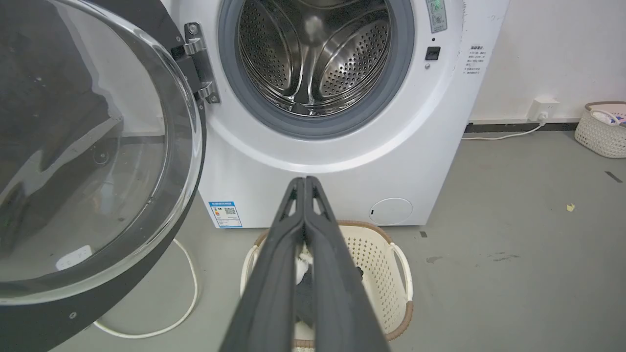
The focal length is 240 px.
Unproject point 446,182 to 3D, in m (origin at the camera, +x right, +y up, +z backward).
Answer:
(0.487, -0.041, -0.851)

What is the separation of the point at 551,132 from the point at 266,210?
1.352 m

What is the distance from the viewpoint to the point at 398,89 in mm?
456

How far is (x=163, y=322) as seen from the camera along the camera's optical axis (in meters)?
0.534

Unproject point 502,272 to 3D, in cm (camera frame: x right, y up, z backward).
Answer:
(48.5, -25.6, -58.6)

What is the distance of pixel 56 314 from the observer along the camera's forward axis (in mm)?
262

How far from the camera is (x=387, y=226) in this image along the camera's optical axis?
0.720 m

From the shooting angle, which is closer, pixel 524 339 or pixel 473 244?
pixel 524 339

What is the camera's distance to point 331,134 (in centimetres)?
51.4

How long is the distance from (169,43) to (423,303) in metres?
0.711

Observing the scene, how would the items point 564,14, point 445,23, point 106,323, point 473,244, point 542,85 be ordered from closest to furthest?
point 445,23 → point 106,323 → point 473,244 → point 564,14 → point 542,85

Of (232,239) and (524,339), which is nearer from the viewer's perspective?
(524,339)

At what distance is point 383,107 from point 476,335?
0.516 metres

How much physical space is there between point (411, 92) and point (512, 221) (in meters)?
0.575

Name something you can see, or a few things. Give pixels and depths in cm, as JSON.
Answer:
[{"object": "cream perforated plastic basket", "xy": [386, 254], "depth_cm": 50.9}]

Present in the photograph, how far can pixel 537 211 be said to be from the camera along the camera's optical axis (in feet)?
2.373

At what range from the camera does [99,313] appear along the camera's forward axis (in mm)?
307

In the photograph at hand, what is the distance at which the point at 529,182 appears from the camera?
0.825 m
